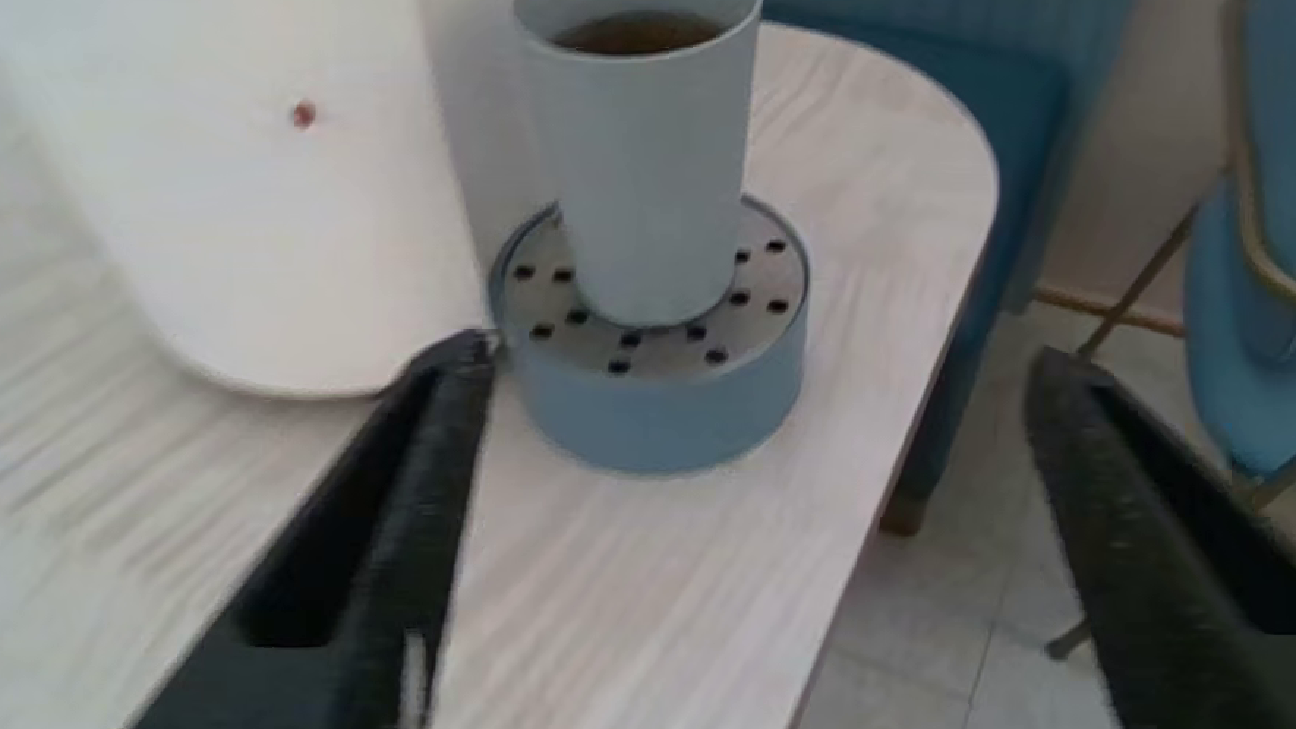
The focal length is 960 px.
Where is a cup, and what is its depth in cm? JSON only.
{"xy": [640, 9], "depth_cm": 32.5}
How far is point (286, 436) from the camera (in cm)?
38.7
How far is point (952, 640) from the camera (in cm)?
113.8
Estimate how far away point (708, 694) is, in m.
0.30
